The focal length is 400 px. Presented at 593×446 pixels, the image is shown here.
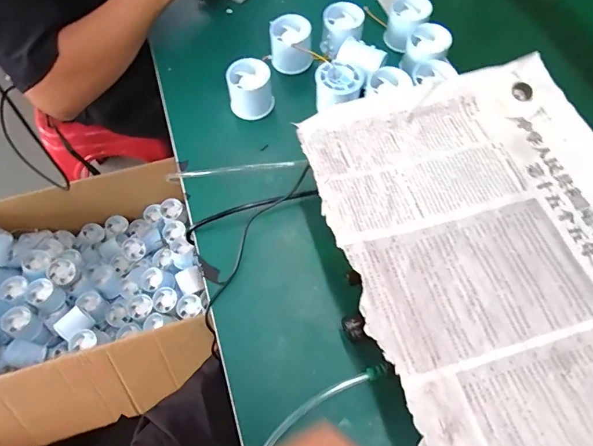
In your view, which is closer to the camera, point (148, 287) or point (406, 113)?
point (406, 113)

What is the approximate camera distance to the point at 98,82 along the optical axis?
1.668ft

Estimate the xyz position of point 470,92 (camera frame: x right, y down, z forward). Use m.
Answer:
(0.179, -0.134, 0.407)

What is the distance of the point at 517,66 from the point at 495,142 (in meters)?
0.10

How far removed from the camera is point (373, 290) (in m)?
0.32

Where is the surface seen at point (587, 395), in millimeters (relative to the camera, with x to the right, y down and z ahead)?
(208, 123, 288)

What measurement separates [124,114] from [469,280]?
698 mm

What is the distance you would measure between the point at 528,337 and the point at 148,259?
80.4cm

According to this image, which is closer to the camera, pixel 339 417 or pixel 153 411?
pixel 339 417

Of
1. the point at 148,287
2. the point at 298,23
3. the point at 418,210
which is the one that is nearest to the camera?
the point at 418,210

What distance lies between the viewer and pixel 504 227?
1.144 ft

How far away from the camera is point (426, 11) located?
536 millimetres

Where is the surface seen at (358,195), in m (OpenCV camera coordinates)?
(0.056, -0.025, 0.358)

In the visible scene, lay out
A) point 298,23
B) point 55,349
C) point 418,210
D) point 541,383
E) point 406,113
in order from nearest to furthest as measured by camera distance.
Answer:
point 541,383, point 418,210, point 406,113, point 298,23, point 55,349

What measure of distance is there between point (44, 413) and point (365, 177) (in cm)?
70.5

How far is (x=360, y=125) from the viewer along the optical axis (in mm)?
391

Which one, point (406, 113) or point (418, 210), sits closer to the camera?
point (418, 210)

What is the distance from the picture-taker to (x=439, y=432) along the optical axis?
0.27m

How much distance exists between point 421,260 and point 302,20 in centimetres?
36.3

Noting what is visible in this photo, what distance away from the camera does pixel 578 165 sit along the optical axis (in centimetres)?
37.7

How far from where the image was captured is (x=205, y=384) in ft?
1.80

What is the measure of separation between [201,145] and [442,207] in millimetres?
315

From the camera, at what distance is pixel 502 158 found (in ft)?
1.25
